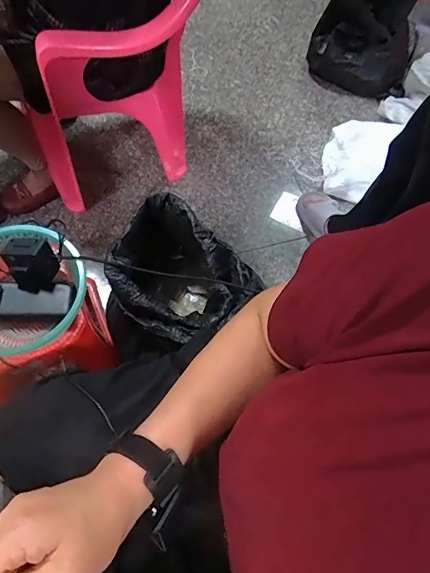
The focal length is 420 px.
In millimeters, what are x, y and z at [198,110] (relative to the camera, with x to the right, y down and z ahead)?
(-53, -552, 1305)

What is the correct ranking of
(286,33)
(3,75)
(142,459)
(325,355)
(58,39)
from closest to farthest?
1. (325,355)
2. (142,459)
3. (58,39)
4. (3,75)
5. (286,33)

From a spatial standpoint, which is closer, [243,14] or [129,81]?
[129,81]

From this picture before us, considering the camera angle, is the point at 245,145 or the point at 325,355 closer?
the point at 325,355

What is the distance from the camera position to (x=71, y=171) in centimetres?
100.8

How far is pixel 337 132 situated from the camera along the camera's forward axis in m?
1.248

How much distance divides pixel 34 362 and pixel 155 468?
18.89 inches

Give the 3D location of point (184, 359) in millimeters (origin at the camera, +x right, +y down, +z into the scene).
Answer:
(-41, 95, 538)

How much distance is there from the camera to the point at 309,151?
1.263 meters

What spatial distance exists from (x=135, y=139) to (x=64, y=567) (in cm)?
115.9

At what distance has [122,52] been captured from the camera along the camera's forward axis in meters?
0.783

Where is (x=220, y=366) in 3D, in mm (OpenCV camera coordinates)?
(5, 74, 384)

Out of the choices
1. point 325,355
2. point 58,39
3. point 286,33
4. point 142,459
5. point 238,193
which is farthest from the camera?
point 286,33

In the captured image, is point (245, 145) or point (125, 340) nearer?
point (125, 340)

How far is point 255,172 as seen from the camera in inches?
48.45

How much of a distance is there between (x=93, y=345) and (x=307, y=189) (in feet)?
2.480

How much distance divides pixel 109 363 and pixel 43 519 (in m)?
0.519

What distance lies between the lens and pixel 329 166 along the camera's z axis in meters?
1.212

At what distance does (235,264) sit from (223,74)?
0.853m

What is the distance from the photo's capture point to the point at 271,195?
1.199 m

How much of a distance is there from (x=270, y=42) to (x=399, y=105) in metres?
0.495

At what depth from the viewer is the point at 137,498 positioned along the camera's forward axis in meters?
0.315

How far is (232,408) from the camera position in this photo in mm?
373
